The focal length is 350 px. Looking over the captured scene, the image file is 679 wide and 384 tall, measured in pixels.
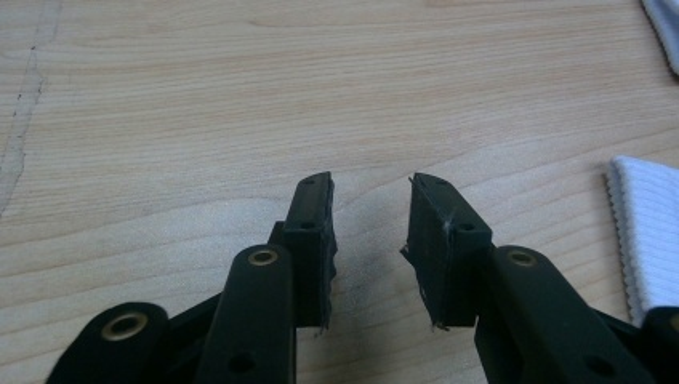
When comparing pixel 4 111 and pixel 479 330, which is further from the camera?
pixel 4 111

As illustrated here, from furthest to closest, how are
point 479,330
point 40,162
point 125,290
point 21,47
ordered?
point 21,47 > point 40,162 > point 125,290 > point 479,330

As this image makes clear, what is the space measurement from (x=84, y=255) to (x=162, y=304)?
35 mm

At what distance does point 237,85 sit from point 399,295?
0.370 ft

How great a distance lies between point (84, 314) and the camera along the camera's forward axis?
111 millimetres

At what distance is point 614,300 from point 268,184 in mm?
125

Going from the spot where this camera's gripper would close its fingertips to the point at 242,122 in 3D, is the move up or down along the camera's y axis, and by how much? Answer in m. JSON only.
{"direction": "up", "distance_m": 0.037}

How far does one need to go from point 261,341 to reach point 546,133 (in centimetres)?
14.2

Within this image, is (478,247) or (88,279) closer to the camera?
(478,247)

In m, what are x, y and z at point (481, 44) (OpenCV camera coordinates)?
(0.069, -0.072, 0.168)

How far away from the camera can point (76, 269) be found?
11.8 centimetres

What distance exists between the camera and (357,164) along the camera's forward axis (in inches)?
5.40

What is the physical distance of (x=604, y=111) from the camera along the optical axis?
0.490 feet

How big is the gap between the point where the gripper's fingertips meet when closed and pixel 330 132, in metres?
0.05

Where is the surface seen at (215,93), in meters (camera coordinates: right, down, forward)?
(-0.055, -0.044, 0.154)

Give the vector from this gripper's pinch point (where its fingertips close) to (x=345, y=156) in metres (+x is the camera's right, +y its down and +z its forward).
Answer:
(-0.007, -0.022, 0.025)

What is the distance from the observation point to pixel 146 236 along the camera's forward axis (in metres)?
0.12

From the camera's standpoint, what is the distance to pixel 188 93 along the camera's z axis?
154 mm

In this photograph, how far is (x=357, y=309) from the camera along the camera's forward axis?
112mm

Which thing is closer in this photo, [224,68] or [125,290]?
[125,290]

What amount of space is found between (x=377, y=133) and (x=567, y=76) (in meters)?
0.10

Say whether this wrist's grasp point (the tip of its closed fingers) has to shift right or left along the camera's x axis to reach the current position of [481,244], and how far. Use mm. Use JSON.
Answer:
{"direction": "right", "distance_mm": 20}

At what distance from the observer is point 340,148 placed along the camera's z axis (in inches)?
5.53

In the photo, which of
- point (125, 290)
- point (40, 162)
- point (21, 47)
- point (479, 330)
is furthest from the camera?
point (21, 47)

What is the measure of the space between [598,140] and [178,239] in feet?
0.56

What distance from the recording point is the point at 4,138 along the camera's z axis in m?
0.14

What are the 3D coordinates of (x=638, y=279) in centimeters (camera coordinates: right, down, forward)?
(9.6, 2.8, 11.0)
